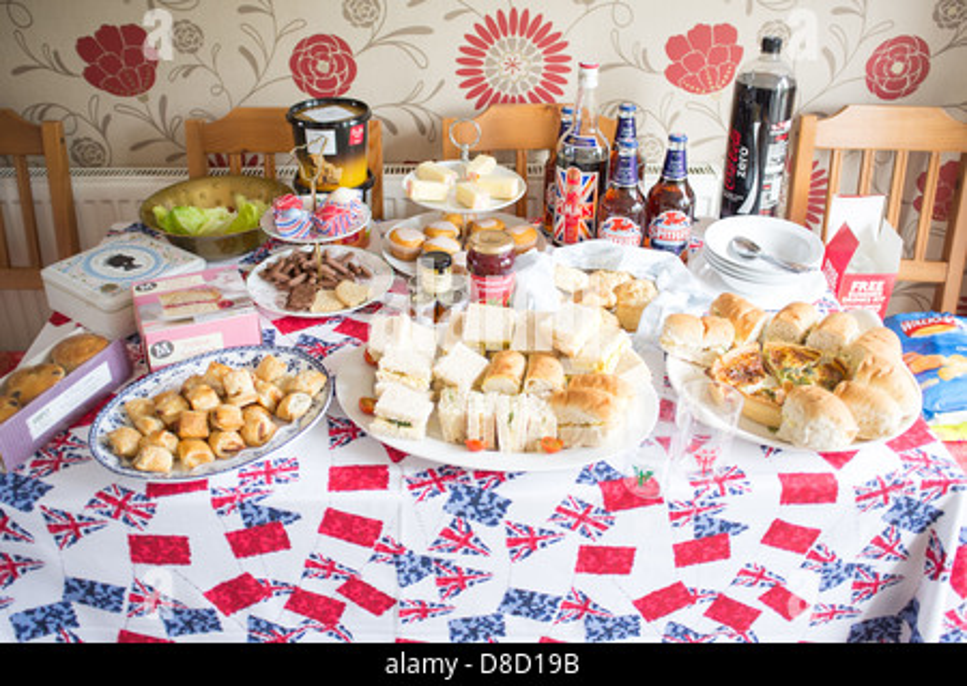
Depth reading at the black soda bottle seen at <759, 134>, in meters? Roughly is fine. Digits only.
2.2
Can you tell how far the brown glass bottle seen at <671, 203> is from the camera, in meters? Roughly is fine. Digits only.
2.2
will need to grip the black soda bottle seen at <759, 134>, how wide is it
Give it in meters. Roughly is fine. Digits only.
0.1
dist the plate of sandwiches seen at <499, 390> to the black soda bottle seen at <759, 134>, in meters? Roughly is fine. Digits only.
0.7
Is it the black soda bottle seen at <759, 134> or the plate of sandwiches seen at <499, 390> that's larger?
plate of sandwiches
